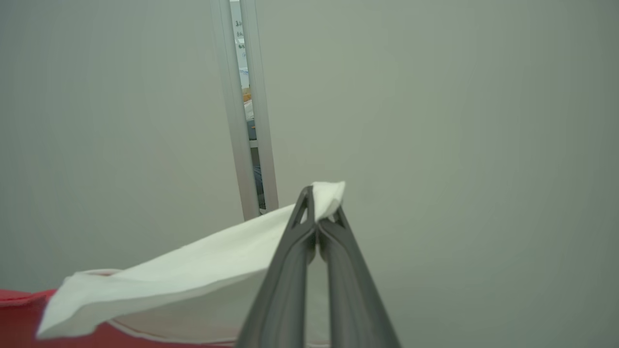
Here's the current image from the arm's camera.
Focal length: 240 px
1. What distance separates the spot at 397,115 from the camera?
Relative to the camera, the spot at 397,115 sits at a depth of 20.9 in.
2. Has the spot at 200,143 got more than 50 in of space between it and the camera?
No.
3. Tell me how far it is between the spot at 518,137 and the spot at 397,115.
The spot at 518,137 and the spot at 397,115 are 11.3 in apart.
4. From the spot at 363,180, how far is the spot at 184,139?
Straight-line distance, the spot at 363,180 to the spot at 184,139: 16.6 in.
5. Give me the depth of the spot at 125,123.
By my estimate, the spot at 125,123 is 20.8 in from the camera.
6. How far from the camera would you say the spot at 363,180 is?
The camera is separated from the spot at 363,180 by 21.8 in.
7. Depth of the spot at 518,137 from the viewer?
The z-distance from the camera to the spot at 518,137 is 20.9 in.
8. What's the distance from my viewpoint to the spot at 489,38?
The distance between the lens and the spot at 489,38 is 19.6 in.
